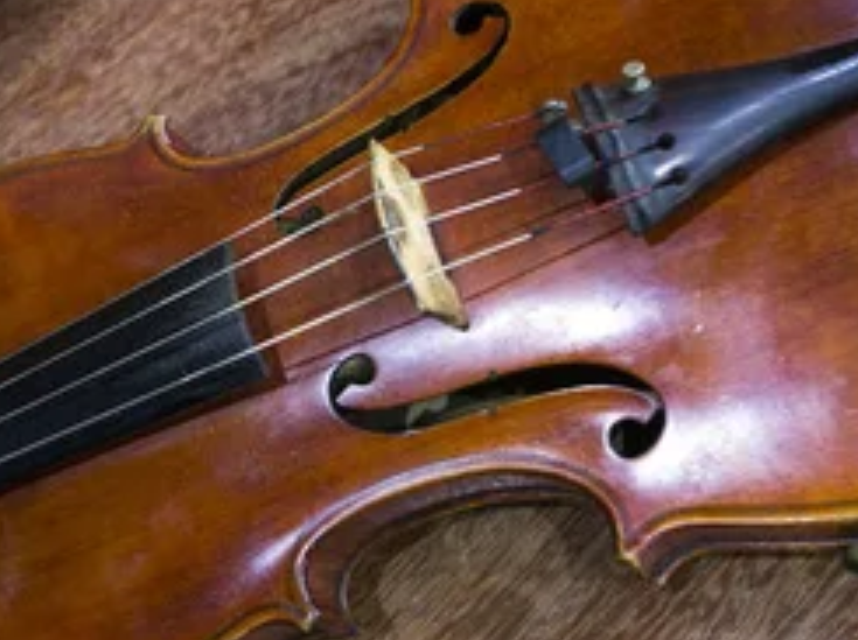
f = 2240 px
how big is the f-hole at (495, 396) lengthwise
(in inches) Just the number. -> 3.4
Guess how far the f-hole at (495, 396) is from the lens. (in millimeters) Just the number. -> 585
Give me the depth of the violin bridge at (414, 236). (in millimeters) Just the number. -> 582
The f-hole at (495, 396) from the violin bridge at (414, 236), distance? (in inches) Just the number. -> 1.9
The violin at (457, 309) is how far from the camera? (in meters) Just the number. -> 0.579
